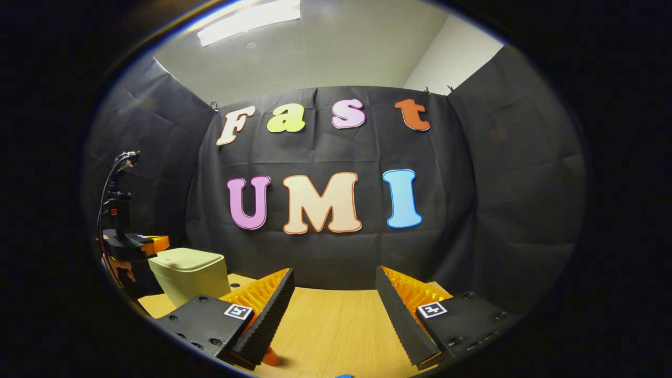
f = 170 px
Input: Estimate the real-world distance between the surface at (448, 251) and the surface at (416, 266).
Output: About 19.5 centimeters.
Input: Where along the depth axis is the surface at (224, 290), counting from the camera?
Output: About 34.2 centimeters.
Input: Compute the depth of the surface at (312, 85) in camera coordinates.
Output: About 204.5 centimeters.
